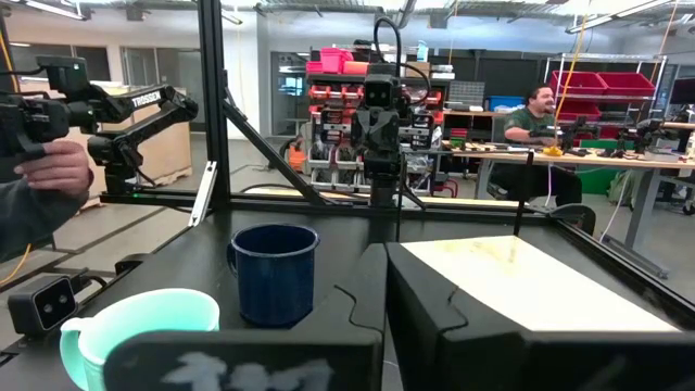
If a hook dragged the turquoise mug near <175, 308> horizontally until it reached the nearer side edge of the picture, would it move right or left? Format: JSON
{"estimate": "left"}
The small dark box near <41, 304> sits toward which compass direction, west or east, if this photo was taken with the camera level and looking south? Format: JSON
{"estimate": "east"}
